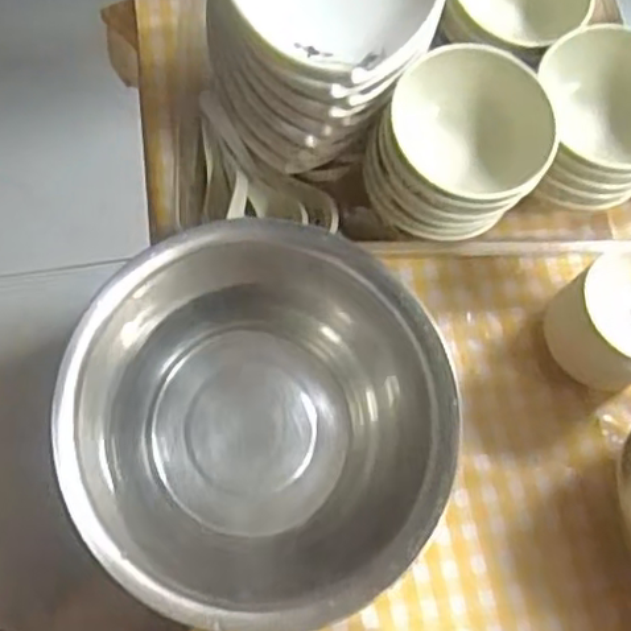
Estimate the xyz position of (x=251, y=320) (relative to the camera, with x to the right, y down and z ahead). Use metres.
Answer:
(-0.053, 0.001, 0.691)

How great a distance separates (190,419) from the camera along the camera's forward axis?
640mm

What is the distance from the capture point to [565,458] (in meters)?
0.692

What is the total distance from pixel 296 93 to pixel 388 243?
0.144 meters

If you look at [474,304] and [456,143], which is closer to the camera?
[456,143]

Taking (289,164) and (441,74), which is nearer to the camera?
(441,74)

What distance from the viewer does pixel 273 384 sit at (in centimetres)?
67.8

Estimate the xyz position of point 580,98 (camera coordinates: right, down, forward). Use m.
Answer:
(0.224, -0.185, 0.692)

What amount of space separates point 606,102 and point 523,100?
0.099 meters

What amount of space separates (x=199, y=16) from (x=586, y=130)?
37.0 centimetres

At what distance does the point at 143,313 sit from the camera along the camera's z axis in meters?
0.632

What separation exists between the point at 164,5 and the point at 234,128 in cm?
16.9

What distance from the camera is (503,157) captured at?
667mm

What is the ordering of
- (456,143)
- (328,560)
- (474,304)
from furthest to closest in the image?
(474,304), (456,143), (328,560)

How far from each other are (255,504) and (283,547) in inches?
1.39

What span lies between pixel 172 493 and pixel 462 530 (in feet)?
0.721

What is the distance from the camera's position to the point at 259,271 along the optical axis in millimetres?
655

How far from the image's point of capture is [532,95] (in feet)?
2.065

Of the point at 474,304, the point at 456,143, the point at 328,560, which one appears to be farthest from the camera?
the point at 474,304

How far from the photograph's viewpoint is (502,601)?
2.139ft

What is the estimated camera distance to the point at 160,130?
757 mm

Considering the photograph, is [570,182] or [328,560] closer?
[328,560]

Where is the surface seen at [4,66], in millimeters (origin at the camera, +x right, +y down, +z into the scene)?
(-648, -516, 1637)
